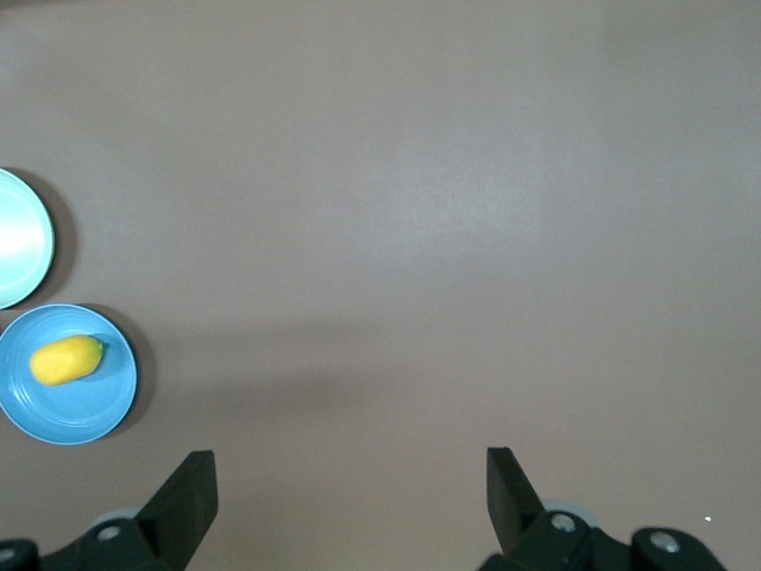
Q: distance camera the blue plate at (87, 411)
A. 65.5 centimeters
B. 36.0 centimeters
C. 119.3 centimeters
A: A.
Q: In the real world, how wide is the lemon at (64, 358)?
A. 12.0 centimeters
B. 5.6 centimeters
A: B.
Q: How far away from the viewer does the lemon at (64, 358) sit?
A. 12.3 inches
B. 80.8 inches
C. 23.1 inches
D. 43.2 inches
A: C.
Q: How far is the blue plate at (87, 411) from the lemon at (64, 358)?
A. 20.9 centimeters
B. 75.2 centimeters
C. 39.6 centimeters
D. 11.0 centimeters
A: D.
